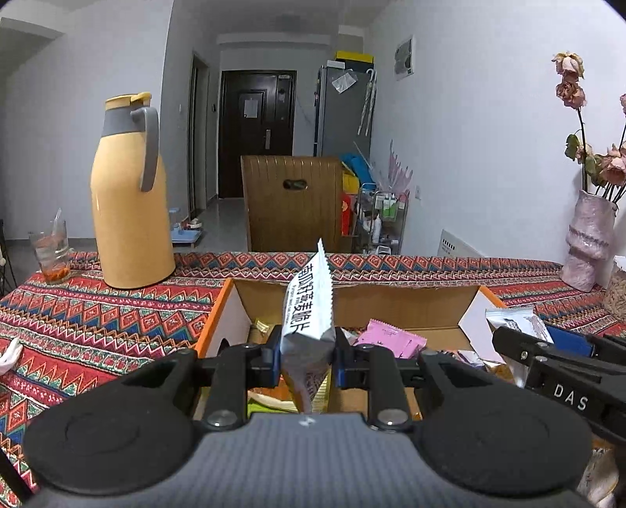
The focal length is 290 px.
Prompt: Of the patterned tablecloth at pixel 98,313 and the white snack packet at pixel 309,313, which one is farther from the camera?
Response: The patterned tablecloth.

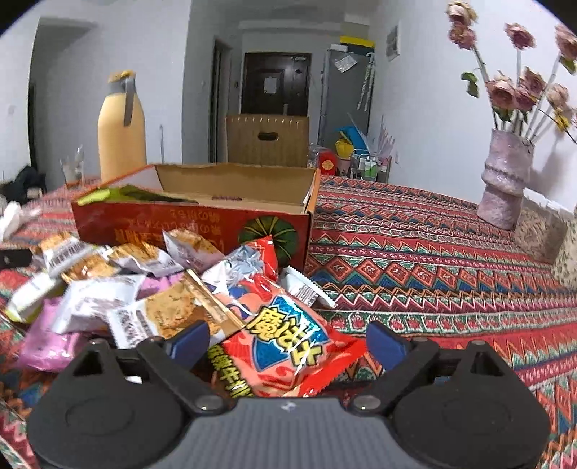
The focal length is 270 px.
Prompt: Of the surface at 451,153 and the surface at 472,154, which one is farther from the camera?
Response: The surface at 451,153.

